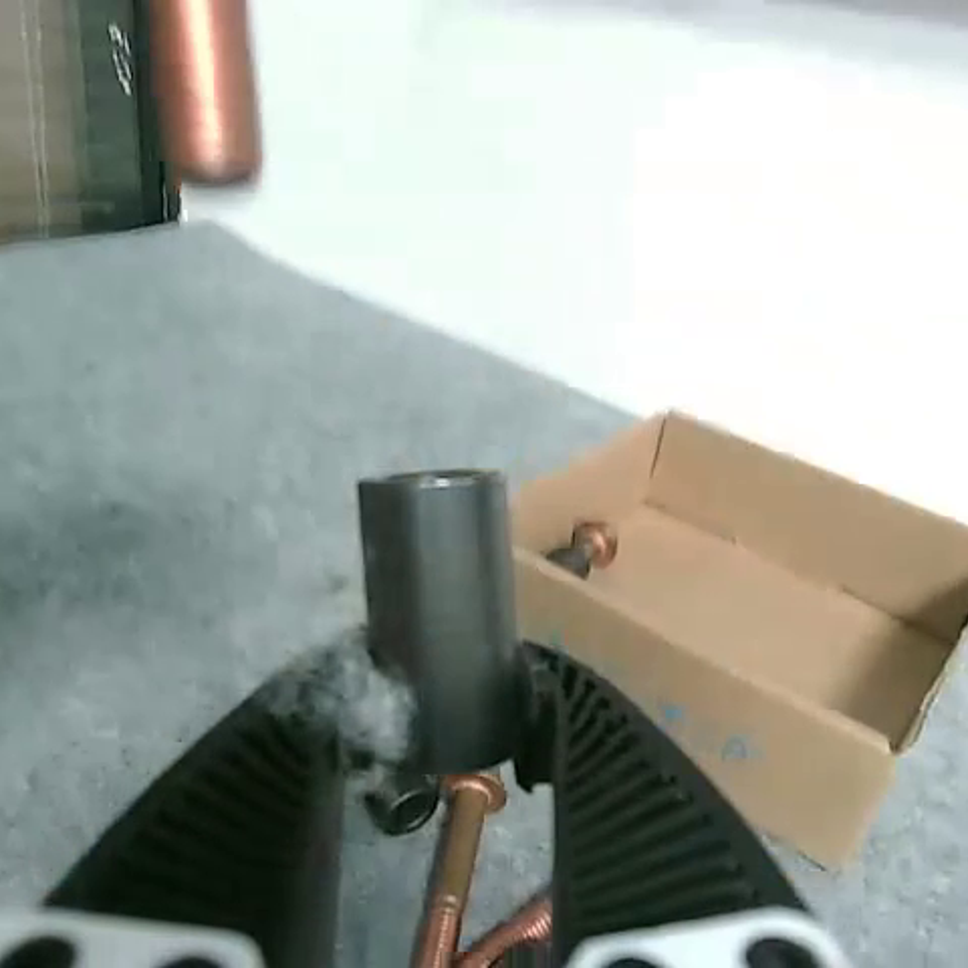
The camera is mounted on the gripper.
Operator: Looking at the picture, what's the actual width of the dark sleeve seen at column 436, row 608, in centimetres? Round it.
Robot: Something like 2 cm.
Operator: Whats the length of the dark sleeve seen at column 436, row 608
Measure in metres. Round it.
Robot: It's about 0.04 m long.
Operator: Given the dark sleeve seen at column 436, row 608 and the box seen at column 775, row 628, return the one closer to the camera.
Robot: The dark sleeve is closer.
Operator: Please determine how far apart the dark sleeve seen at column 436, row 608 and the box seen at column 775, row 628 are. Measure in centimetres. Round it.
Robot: Approximately 28 cm.
